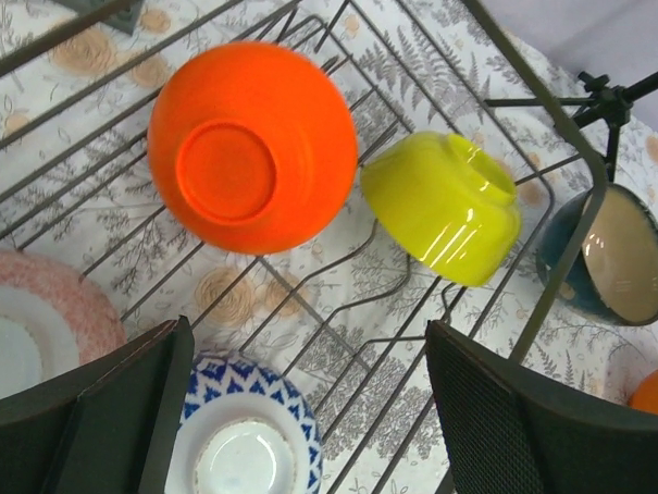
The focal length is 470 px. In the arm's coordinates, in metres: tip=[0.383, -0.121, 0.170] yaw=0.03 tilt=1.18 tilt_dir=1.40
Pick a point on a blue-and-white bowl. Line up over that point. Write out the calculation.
Blue-and-white bowl: at (247, 457)
Going straight down, the gripper lands at: (212, 350)
Offset right in the image ≈ 0.010 m
Offset up in the image ≈ -0.049 m
Image right, in the arm's axes = (cos(yaw), sin(yaw)) = (cos(0.03), sin(0.03)) = (1.000, 0.030)
Image up, in the arm's axes = (-sin(yaw), cos(yaw)) = (-0.030, 1.000)
Move = offset right · image right + offset up · image up = 0.010 · (1.000, 0.030) + (-0.049) · (-0.030, 1.000) = (0.011, -0.049) m
Target = tip + move = (0.383, -0.121) + (0.011, -0.049) = (0.394, -0.170) m
Length of the move = √(0.011² + (-0.049)²) = 0.050 m
Lined up before moving (within 0.02 m)? 0.050 ≥ 0.02, so no
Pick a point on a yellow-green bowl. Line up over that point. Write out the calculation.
Yellow-green bowl: at (436, 187)
Going straight down, the gripper lands at: (212, 350)
Offset right in the image ≈ 0.108 m
Offset up in the image ≈ 0.091 m
Image right, in the arm's axes = (cos(yaw), sin(yaw)) = (cos(0.03), sin(0.03)) = (1.000, 0.030)
Image up, in the arm's axes = (-sin(yaw), cos(yaw)) = (-0.030, 1.000)
Move = offset right · image right + offset up · image up = 0.108 · (1.000, 0.030) + 0.091 · (-0.030, 1.000) = (0.105, 0.094) m
Target = tip + move = (0.383, -0.121) + (0.105, 0.094) = (0.488, -0.027) m
Length of the move = √(0.105² + 0.094²) = 0.141 m
Lined up before moving (within 0.02 m)? 0.141 ≥ 0.02, so no
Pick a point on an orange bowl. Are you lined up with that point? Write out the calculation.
Orange bowl: at (250, 135)
Going straight down, the gripper lands at: (212, 350)
Offset right in the image ≈ -0.007 m, ignoring height (the point only appears right of the landing spot because of the viewpoint)
Offset up in the image ≈ 0.085 m
Image right, in the arm's axes = (cos(yaw), sin(yaw)) = (cos(0.03), sin(0.03)) = (1.000, 0.030)
Image up, in the arm's axes = (-sin(yaw), cos(yaw)) = (-0.030, 1.000)
Move = offset right · image right + offset up · image up = -0.007 · (1.000, 0.030) + 0.085 · (-0.030, 1.000) = (-0.010, 0.085) m
Target = tip + move = (0.383, -0.121) + (-0.010, 0.085) = (0.373, -0.036) m
Length of the move = √((-0.010)² + 0.085²) = 0.086 m
Lined up (within 0.02 m)? 0.086 ≥ 0.02, so no
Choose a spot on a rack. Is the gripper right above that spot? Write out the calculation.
Rack: at (295, 27)
Going straight down, the gripper lands at: (212, 350)
Offset right in the image ≈ 0.060 m
Offset up in the image ≈ 0.256 m
Image right, in the arm's axes = (cos(yaw), sin(yaw)) = (cos(0.03), sin(0.03)) = (1.000, 0.030)
Image up, in the arm's axes = (-sin(yaw), cos(yaw)) = (-0.030, 1.000)
Move = offset right · image right + offset up · image up = 0.060 · (1.000, 0.030) + 0.256 · (-0.030, 1.000) = (0.052, 0.258) m
Target = tip + move = (0.383, -0.121) + (0.052, 0.258) = (0.435, 0.137) m
Length of the move = √(0.052² + 0.258²) = 0.263 m
Lined up (within 0.02 m)? 0.263 ≥ 0.02, so no
